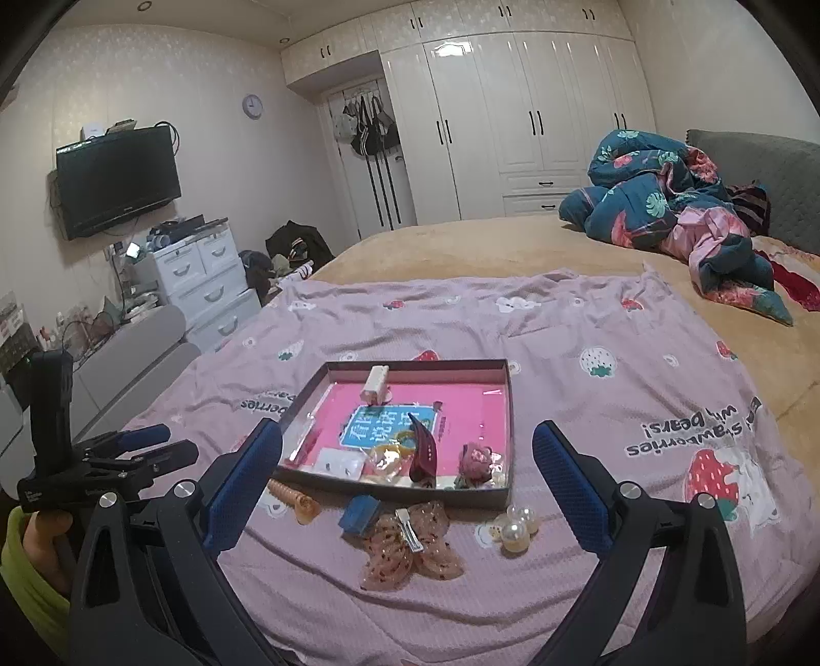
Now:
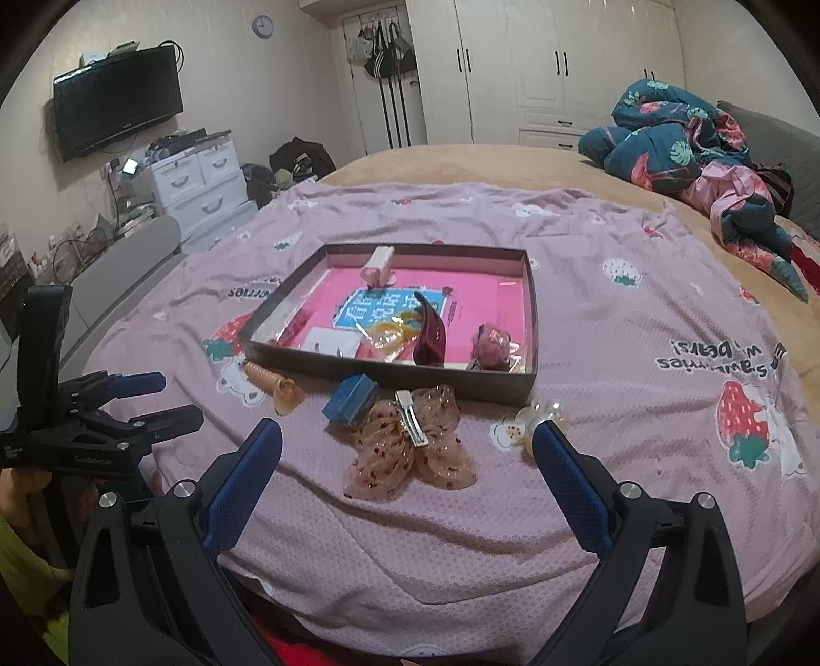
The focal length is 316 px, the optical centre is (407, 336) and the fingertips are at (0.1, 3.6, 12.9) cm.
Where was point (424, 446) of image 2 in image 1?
[420, 551]
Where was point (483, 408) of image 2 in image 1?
[468, 513]
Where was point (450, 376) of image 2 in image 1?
[439, 494]
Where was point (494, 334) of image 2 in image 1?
[476, 453]
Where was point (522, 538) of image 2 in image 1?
[498, 614]
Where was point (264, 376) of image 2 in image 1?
[285, 492]
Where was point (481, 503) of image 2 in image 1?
[467, 588]
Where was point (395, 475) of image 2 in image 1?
[399, 572]
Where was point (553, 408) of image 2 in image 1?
[524, 513]
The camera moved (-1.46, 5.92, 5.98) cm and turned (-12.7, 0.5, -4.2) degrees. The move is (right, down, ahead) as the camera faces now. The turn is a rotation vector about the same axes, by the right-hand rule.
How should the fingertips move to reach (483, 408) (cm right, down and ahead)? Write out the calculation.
Same point in image 1: (468, 513)
Lens distortion: too large to triangulate
Depth ≈ 25.7 cm
Right of the camera ≈ 6.4 cm
Down from the camera ≈ 6.1 cm
Offset = (right, down, depth) − fingertips = (6.4, 6.1, 25.7) − (0.1, 3.6, 12.9) = (6.3, 2.5, 12.8) cm
Between the fingers? no
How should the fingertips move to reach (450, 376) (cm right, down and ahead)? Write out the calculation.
Same point in image 1: (439, 494)
Lens distortion: too large to triangulate
Depth ≈ 24.8 cm
Right of the camera = (x − centre x) × depth ÷ focal length = (450 − 407) × 24.8 ÷ 316 = 3.4 cm
Down from the camera = (y − centre y) × depth ÷ focal length = (376 − 336) × 24.8 ÷ 316 = 3.1 cm
Offset = (right, down, depth) − fingertips = (3.4, 3.1, 24.8) − (0.1, 3.6, 12.9) = (3.3, -0.5, 11.9) cm
Between the fingers? no
